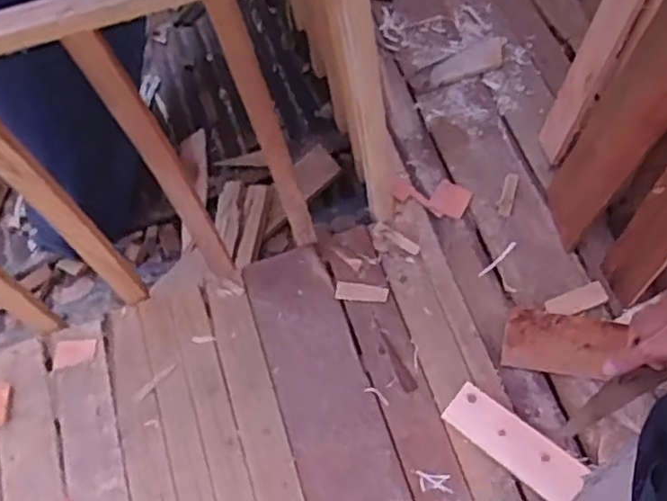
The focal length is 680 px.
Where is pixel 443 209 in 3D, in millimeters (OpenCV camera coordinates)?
(259, -96, 1564)

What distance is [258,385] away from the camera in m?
1.44

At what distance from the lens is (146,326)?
1536 mm

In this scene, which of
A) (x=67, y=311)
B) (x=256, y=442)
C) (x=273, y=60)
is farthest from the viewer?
(x=273, y=60)

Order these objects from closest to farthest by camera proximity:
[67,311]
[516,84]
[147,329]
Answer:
[147,329] → [516,84] → [67,311]

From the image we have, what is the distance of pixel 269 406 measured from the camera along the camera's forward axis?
1.41 meters

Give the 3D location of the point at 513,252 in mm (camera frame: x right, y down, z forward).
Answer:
(404, 4, 1479)

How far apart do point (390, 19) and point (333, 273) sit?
747mm

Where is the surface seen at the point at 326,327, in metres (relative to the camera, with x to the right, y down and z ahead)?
(-0.011, 0.166, 1.465)

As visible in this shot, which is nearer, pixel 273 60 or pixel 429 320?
pixel 429 320

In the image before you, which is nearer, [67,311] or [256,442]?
[256,442]

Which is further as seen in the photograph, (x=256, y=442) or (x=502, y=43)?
(x=502, y=43)

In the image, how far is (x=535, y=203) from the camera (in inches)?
59.65

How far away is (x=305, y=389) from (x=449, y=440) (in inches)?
12.43

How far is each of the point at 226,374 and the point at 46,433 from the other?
39.6 centimetres

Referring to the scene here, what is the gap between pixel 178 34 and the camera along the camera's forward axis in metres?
2.57

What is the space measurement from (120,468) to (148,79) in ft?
5.17

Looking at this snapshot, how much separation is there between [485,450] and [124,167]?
1.46 metres

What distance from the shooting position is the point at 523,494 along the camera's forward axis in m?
1.26

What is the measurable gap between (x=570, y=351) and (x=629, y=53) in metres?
0.60

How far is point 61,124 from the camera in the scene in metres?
2.03

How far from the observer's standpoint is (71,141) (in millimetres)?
2081

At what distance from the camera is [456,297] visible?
146.7 cm
